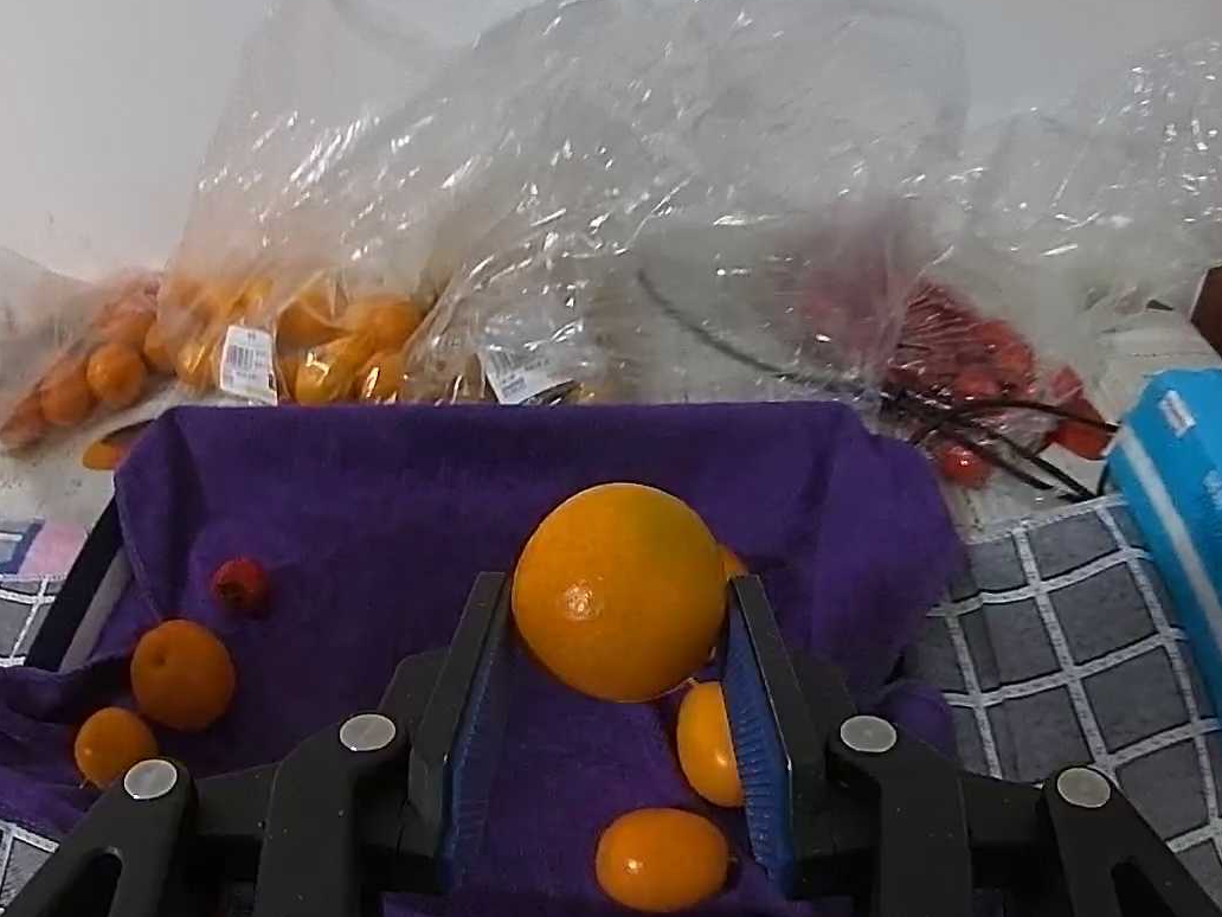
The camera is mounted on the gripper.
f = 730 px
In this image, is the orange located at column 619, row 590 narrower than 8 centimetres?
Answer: yes
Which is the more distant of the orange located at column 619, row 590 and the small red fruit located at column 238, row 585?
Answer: the small red fruit
